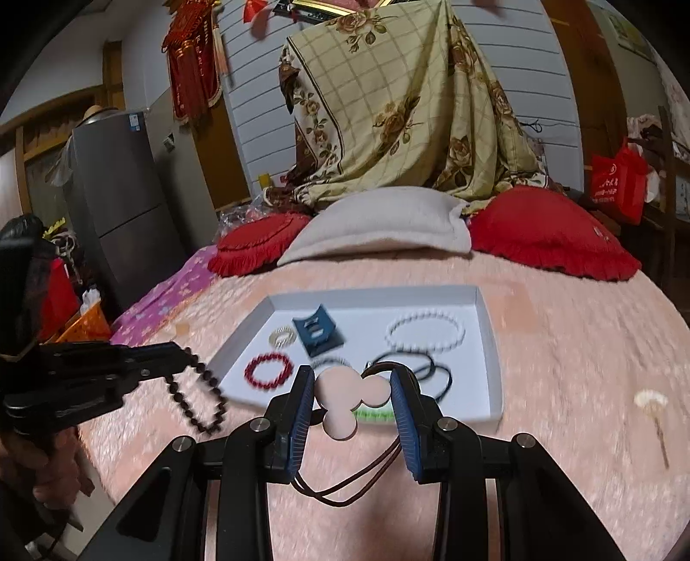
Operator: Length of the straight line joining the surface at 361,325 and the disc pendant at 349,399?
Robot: 24.5 cm
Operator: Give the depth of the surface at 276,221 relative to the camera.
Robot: 71.1 cm
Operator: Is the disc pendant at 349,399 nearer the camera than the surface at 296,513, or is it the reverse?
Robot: the disc pendant at 349,399
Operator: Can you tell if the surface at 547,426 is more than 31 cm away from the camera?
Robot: no
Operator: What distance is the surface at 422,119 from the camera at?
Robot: 76.9 cm
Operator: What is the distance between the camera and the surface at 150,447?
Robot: 23.5 cm
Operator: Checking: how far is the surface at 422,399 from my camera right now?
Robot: 9.0 cm
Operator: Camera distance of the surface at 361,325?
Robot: 36.5 cm
